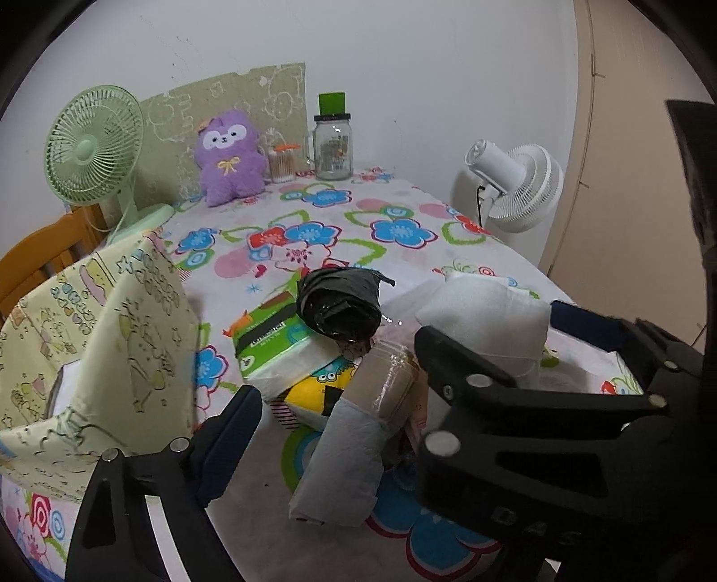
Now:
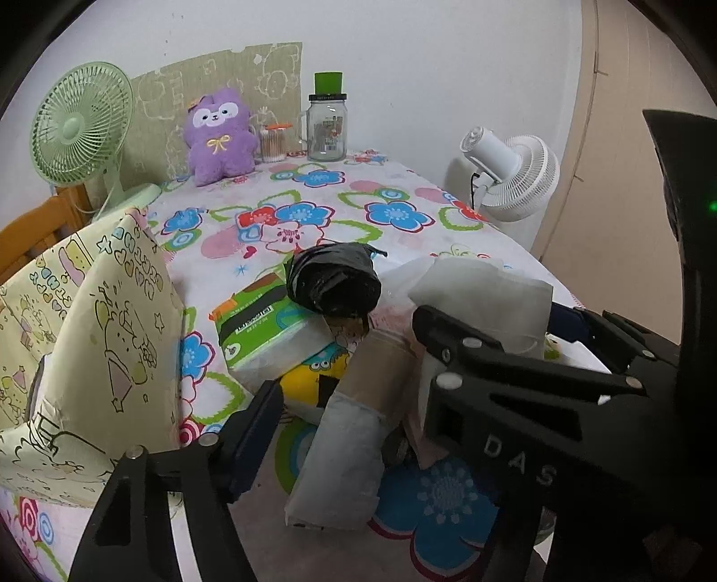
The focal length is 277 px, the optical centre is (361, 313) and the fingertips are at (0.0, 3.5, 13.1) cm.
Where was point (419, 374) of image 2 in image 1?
[422, 385]
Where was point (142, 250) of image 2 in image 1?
[160, 269]
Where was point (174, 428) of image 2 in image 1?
[189, 432]
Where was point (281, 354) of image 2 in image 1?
[292, 366]
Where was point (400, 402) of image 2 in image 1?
[402, 408]
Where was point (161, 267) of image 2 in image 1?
[177, 285]
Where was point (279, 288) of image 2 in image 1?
[291, 306]
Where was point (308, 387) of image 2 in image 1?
[314, 397]
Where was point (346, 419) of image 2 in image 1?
[349, 424]
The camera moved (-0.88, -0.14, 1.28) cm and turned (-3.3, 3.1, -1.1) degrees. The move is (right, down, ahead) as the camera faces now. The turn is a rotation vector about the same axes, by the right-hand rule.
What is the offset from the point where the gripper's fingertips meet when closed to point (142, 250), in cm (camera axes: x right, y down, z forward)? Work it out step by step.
In image 1: (160, 269)
Lens distortion: too large to triangulate
Depth by eye ≈ 12.5 cm
Right of the camera ≈ -13.3 cm
Down from the camera ≈ -3.8 cm
Offset = (right, down, depth) − fingertips = (-13.3, -3.8, 12.5) − (0.0, 3.5, 13.1) = (-13.3, -7.3, -0.6) cm
If I closed now, would that point be between the fingertips? no
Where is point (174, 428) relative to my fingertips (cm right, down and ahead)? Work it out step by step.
In image 1: (189, 432)
Lens distortion: noticeable, but triangulation still works here
With the camera's turn undone = (189, 432) rotated by (3.3, -3.1, 1.1) degrees = (170, 414)
Shift in y = 414 − 428 = -14 px
Pixels from centre = 414 − 313 = 101 px
Depth = (focal length × move down − pixels from centre × move ahead) ÷ shift = (277 × (-0.14) − 101 × 1.28) ÷ (-14) = (-38.78 − 129.28) ÷ (-14) = -168.06 ÷ (-14) = 12.0 cm
Right of the camera ≈ -10.5 cm
Down from the camera ≈ 6.6 cm
Offset = (right, down, depth) − fingertips = (-10.5, 6.6, 12.0) − (0.0, 3.5, 13.1) = (-10.5, 3.1, -1.1) cm
If I closed now, would that point be between the fingertips? no
